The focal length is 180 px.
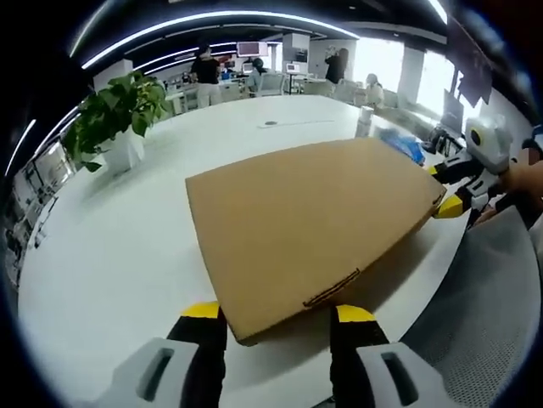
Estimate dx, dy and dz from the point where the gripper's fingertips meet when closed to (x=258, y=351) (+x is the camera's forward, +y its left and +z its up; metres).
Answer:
(0.013, 0.018, -0.074)

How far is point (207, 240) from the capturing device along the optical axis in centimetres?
10.8

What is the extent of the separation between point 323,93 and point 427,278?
3.839 m

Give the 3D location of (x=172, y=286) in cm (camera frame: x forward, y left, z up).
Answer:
(17.7, 13.0, -7.9)

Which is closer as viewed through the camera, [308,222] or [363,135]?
[308,222]

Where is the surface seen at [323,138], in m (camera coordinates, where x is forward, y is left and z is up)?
(0.449, -0.121, 0.230)

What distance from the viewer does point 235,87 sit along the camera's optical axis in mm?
2271

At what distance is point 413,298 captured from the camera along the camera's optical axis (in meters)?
0.163

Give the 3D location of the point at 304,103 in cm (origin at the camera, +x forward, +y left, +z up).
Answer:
(77.7, -12.4, 61.1)

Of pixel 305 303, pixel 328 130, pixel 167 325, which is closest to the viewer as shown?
pixel 305 303

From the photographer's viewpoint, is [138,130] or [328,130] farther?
[328,130]

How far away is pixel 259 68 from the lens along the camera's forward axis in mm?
1905

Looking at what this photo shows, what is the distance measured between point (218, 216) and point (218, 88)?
2.832 meters

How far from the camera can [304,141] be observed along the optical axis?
425mm

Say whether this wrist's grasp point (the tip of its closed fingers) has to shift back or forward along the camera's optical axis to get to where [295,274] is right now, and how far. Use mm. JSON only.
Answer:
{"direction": "back", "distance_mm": 32}

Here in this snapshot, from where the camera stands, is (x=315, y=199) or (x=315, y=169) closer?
(x=315, y=199)

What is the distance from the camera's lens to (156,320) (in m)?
0.147

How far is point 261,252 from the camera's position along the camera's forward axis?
0.335 ft

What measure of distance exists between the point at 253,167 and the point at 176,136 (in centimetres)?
54.5

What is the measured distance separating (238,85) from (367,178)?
315.6 centimetres

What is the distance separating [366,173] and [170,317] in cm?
26.2

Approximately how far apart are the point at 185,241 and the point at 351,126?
641 millimetres

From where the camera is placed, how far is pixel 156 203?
0.897 feet

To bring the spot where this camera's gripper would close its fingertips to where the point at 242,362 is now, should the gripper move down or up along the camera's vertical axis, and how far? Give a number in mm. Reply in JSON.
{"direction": "down", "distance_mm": 84}

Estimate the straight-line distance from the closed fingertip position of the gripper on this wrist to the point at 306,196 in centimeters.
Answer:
7.3

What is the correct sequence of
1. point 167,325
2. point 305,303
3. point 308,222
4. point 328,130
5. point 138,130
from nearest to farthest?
point 305,303 → point 308,222 → point 167,325 → point 138,130 → point 328,130

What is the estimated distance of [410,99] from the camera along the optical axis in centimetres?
250.4
